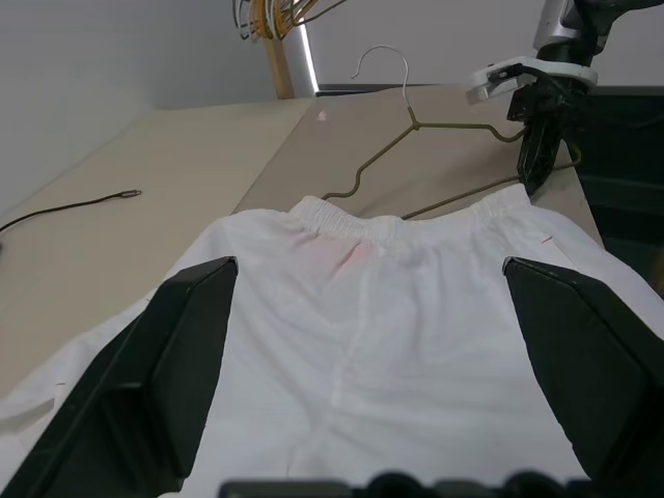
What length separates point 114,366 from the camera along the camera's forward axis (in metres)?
0.062

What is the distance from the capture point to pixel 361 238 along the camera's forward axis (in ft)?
1.265

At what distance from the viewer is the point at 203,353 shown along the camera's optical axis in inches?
3.10

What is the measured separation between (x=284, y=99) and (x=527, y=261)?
0.777 m

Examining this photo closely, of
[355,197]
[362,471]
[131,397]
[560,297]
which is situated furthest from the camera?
[355,197]

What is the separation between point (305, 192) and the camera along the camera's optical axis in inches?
19.60

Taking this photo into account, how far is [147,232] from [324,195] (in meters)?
0.218

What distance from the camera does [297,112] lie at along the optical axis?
0.716 m

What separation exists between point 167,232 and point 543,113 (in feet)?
1.384

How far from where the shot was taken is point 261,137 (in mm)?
658

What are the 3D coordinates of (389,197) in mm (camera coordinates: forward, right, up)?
(455, 69, 58)

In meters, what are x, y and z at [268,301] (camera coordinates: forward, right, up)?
(0.345, -0.051, -0.044)

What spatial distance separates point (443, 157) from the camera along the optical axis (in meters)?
0.500

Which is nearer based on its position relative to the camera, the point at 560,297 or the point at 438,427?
the point at 560,297

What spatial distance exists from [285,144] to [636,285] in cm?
47.9

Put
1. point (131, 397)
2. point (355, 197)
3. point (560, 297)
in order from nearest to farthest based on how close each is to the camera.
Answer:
point (131, 397) < point (560, 297) < point (355, 197)

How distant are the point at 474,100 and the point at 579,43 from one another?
0.104m

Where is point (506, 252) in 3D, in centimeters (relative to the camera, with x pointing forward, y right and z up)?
(33.5, 14.9, -0.3)

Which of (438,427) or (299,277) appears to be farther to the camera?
(299,277)

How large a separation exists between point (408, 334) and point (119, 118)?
2.428ft

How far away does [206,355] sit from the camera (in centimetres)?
8.1

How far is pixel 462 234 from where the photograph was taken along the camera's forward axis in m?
0.369
